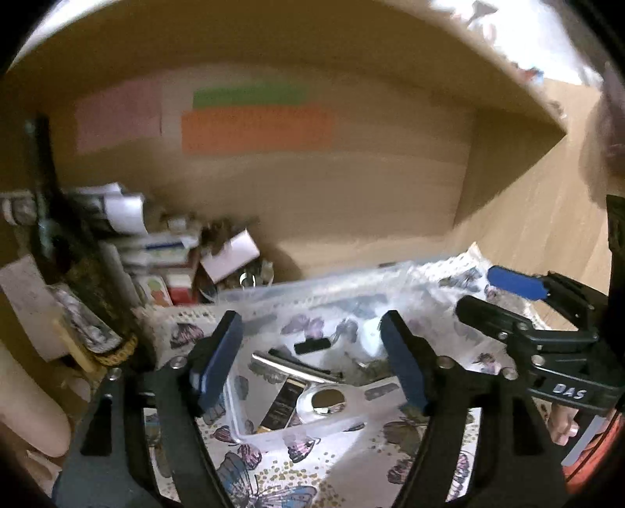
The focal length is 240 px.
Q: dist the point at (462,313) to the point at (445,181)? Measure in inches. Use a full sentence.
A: distance from the point at (462,313) to the point at (445,181) is roughly 14.9 inches
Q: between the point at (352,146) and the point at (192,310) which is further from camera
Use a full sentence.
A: Looking at the point at (352,146) and the point at (192,310), the one further back is the point at (352,146).
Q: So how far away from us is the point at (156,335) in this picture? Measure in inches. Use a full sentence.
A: The camera is separated from the point at (156,335) by 9.6 inches.
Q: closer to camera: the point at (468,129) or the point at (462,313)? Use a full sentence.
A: Checking the point at (468,129) against the point at (462,313), the one with less depth is the point at (462,313).
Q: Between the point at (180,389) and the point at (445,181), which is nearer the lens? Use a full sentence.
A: The nearer to the camera, of the point at (445,181) and the point at (180,389), is the point at (180,389).
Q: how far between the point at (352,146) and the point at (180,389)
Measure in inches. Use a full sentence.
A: The Euclidean distance from the point at (352,146) to the point at (180,389) measures 13.9 inches.
